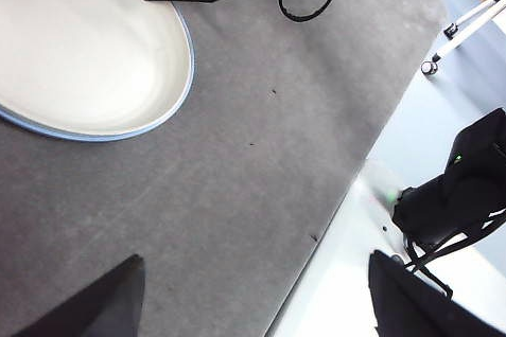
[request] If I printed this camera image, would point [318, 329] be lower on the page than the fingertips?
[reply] Yes.
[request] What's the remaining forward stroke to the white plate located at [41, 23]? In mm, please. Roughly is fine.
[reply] 289 mm.
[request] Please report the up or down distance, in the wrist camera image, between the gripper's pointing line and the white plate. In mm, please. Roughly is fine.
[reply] 31 mm up.
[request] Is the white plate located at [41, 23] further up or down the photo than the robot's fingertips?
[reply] Up.
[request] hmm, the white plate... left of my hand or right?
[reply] Left.
